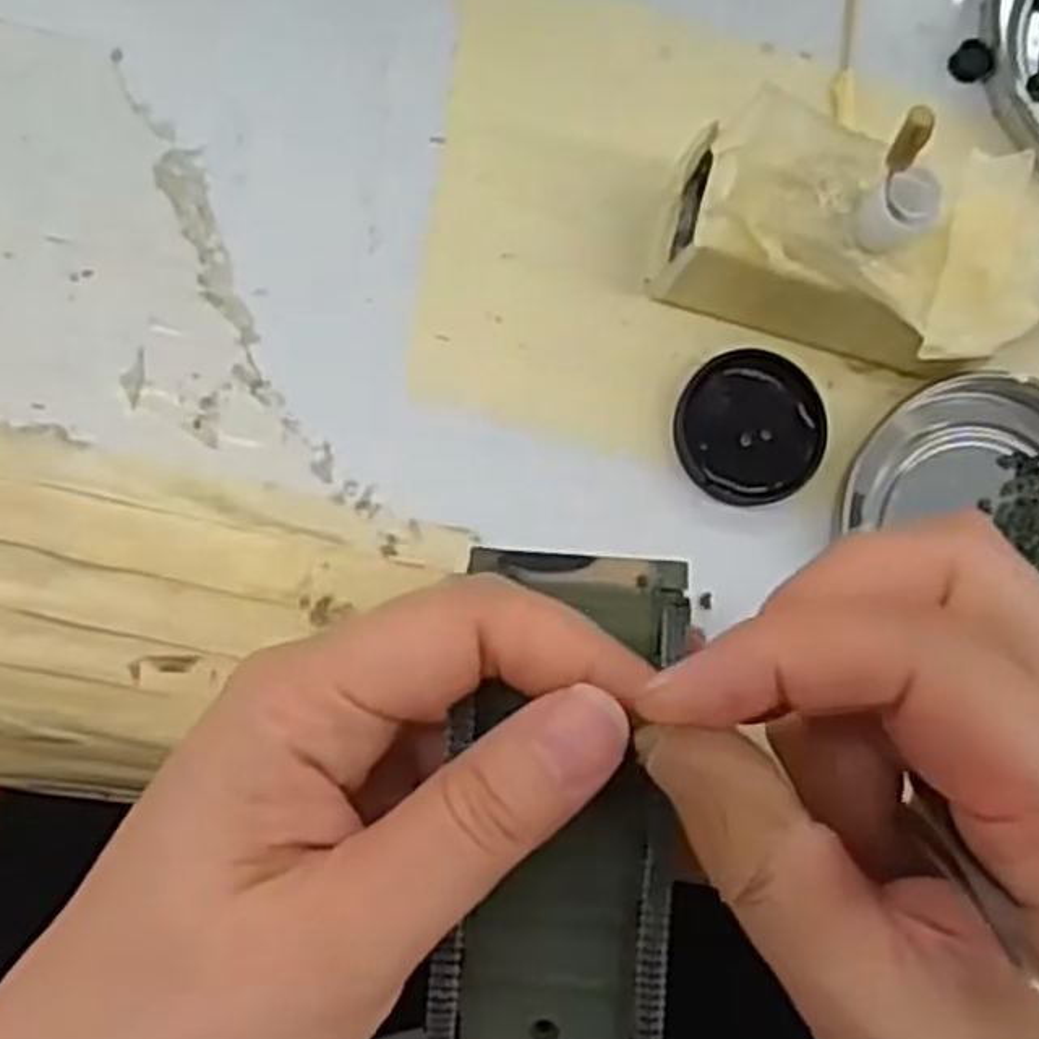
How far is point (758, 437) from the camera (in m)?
0.266
